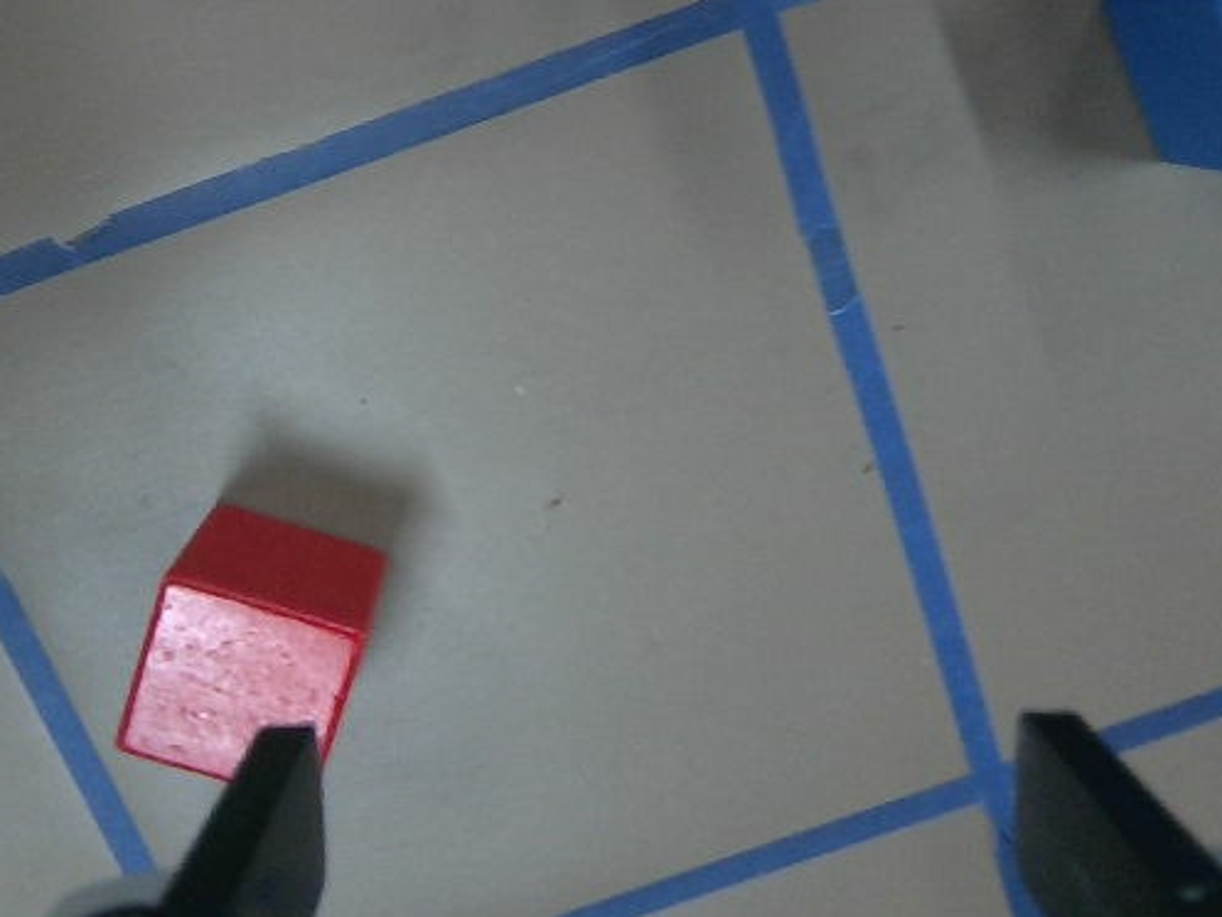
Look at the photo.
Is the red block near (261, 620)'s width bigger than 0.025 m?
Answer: Yes.
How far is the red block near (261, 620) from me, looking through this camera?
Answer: 27.2 cm.
